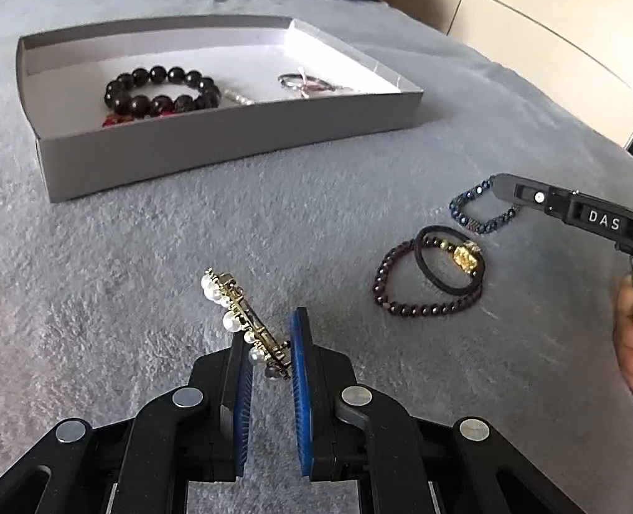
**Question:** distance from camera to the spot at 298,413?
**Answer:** 3.3 inches

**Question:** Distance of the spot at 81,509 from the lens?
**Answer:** 1.9 inches

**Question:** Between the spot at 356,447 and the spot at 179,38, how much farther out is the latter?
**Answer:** 9.1 inches

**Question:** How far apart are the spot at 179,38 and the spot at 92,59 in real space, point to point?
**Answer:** 3.4 inches

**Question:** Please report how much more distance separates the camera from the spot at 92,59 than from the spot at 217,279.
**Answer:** 4.9 inches

